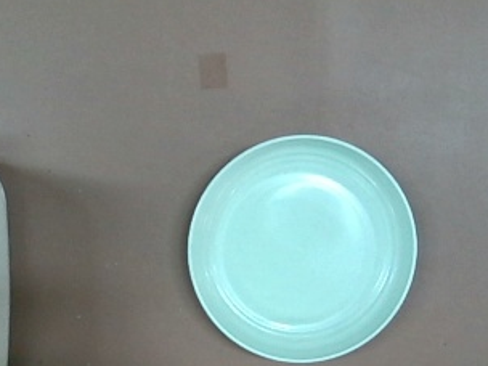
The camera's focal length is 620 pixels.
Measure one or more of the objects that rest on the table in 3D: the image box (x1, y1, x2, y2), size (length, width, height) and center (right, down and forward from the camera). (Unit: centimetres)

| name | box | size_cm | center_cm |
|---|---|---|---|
| mint green plate | [188, 135, 417, 363] | [19.5, 19.3, 1.9] | [5.1, 6.0, 55.3] |

